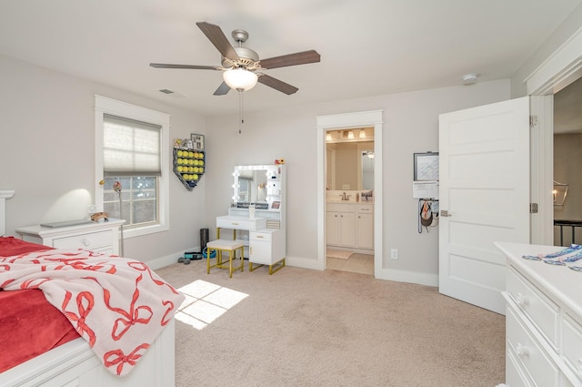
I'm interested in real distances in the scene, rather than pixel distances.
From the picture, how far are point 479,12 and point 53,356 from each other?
293 centimetres

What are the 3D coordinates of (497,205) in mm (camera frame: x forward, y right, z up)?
(2758, 2024, -116)

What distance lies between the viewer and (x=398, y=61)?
8.84ft

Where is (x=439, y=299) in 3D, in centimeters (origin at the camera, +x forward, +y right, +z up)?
(308, 163, -115)

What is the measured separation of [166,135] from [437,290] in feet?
13.8

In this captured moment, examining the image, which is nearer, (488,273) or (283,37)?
(283,37)

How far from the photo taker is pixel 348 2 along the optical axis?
5.99ft

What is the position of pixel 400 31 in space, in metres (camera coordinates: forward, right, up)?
(2.17, 0.84, 1.25)

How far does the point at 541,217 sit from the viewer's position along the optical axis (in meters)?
2.57

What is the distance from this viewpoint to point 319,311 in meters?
2.78

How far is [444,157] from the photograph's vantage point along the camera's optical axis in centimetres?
317

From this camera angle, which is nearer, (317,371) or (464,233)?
(317,371)

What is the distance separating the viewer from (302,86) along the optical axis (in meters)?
3.37

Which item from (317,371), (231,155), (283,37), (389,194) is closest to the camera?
(317,371)

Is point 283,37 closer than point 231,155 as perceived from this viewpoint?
Yes

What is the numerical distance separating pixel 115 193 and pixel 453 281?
13.9 feet

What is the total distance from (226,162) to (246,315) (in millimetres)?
2760

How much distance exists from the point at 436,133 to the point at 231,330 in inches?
125

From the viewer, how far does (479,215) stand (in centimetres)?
289

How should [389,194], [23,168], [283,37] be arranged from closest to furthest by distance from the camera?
[283,37]
[23,168]
[389,194]

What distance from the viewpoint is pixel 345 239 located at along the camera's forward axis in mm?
5277

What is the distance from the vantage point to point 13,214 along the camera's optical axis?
2.65 metres

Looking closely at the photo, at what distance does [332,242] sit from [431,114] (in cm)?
288
